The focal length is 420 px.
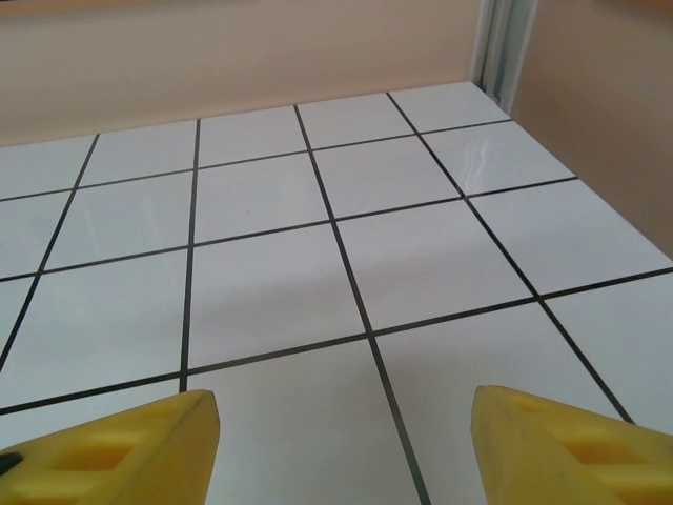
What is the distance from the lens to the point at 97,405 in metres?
0.20

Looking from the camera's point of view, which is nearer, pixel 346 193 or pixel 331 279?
pixel 331 279

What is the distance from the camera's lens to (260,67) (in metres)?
0.44

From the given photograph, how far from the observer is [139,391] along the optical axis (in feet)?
0.68

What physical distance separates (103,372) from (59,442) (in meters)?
0.17

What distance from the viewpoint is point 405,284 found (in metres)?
0.25

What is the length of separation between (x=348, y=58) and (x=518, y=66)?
189mm

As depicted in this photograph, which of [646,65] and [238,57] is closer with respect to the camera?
[646,65]

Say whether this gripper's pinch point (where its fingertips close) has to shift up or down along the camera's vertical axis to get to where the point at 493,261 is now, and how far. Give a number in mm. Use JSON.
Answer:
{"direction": "up", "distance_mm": 32}

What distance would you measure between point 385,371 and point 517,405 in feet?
0.45

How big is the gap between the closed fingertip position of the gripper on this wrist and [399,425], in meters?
0.11

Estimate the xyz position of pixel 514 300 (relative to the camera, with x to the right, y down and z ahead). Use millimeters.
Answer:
(103, 25, 238)

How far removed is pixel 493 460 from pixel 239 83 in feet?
1.48

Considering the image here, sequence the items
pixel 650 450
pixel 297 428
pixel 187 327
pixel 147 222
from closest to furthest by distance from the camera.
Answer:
pixel 650 450 → pixel 297 428 → pixel 187 327 → pixel 147 222

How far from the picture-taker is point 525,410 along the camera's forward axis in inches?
2.98

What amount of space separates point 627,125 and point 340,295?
281 mm

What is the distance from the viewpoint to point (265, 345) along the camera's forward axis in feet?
0.74

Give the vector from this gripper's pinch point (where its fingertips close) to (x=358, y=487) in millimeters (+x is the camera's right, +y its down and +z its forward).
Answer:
(7, 62, 79)

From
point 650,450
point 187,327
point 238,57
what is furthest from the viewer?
point 238,57

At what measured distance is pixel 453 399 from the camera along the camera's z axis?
0.648ft

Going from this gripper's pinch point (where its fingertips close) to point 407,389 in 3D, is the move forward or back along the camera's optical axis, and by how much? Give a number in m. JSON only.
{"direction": "forward", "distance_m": 0.109}

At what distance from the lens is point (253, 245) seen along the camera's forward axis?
0.927ft

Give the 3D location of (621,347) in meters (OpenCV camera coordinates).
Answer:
(0.148, 0.047, 0.212)

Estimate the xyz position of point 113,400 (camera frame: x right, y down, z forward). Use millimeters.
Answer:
(-111, 72, 205)

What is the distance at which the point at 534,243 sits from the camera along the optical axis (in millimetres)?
270

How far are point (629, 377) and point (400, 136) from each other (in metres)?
0.26
